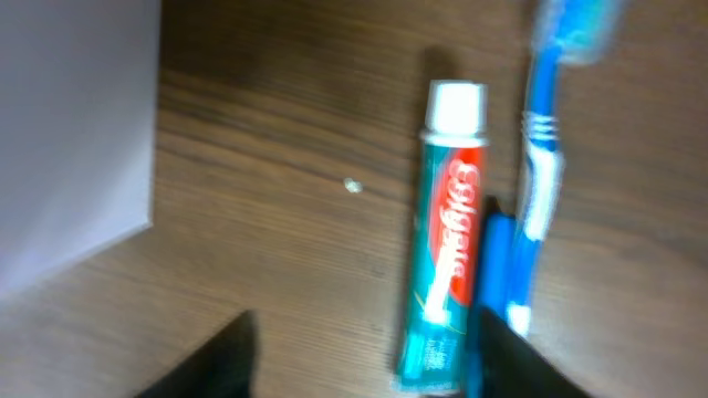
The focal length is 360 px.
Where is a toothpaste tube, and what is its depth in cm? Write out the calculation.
Location: (428, 372)
Endpoints: (415, 233), (477, 240)
Size in the image = sqrt((477 - 415)**2 + (240 - 233)**2) = 62 px
Real size ~ 2.6 cm
Depth = focal length * real size / size in the image = 360 * 2.6 / 62 = 15.1 cm
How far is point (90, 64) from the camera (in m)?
0.117
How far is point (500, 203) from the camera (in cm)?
16.1
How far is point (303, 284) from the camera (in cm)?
17.5
